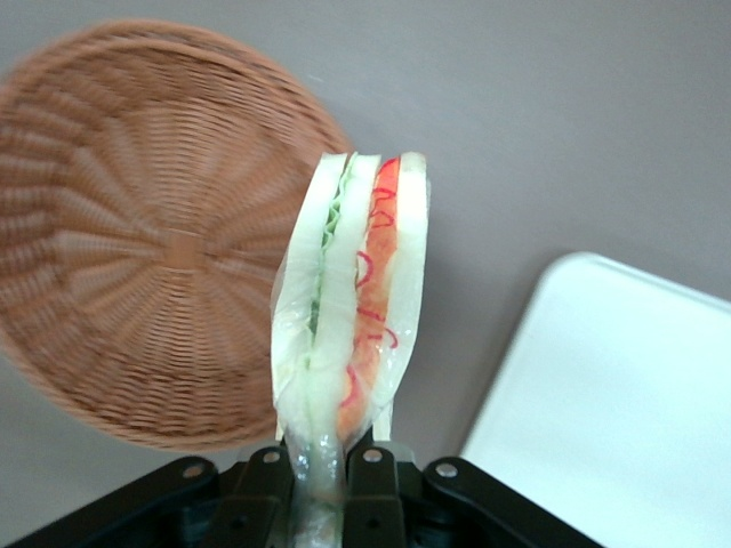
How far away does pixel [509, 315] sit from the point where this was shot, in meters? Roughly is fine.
about 0.35m
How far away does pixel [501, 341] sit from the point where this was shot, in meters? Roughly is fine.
about 0.36m
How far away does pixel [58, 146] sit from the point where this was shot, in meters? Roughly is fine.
about 0.32m
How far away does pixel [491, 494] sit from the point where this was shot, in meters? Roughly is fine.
about 0.10m
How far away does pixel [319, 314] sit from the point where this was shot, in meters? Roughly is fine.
about 0.14m
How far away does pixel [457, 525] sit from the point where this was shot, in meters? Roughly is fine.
about 0.10m
